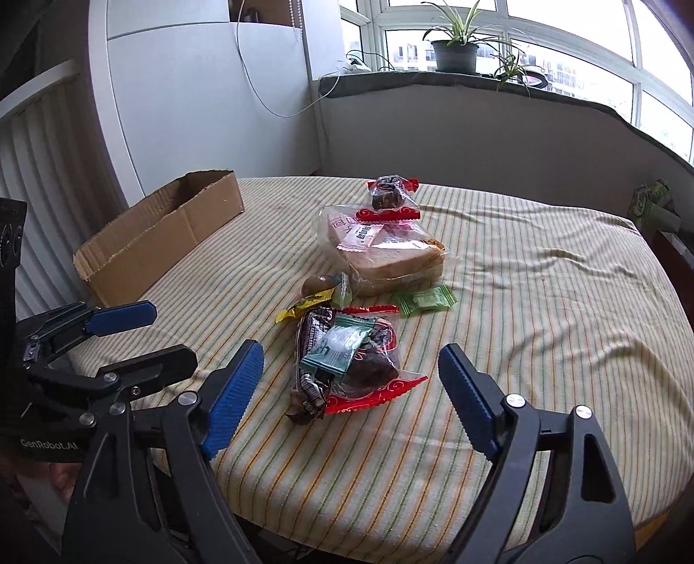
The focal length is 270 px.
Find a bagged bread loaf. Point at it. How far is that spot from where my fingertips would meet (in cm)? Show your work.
Where the fingertips would meet: pixel (351, 348), depth ≈ 12.9 cm
Bagged bread loaf: pixel (384, 257), depth ≈ 19.6 cm
Forward = object depth − fingertip depth = 19.6 − 12.9 = 6.7 cm
Right of the fingertips ≈ 2.5 cm
Down from the fingertips ≈ -4.9 cm
Total distance = √(forward² + right² + down²) = √(6.7² + 2.5² + (-4.9)²) = 8.7 cm
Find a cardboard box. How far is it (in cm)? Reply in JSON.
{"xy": [141, 245], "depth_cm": 22.9}
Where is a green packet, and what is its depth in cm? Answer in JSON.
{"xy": [336, 349], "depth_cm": 13.7}
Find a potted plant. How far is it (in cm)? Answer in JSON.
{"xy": [451, 59], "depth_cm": 54.7}
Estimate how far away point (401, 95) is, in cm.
62.1
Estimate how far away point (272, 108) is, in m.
0.593
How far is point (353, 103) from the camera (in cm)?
69.1
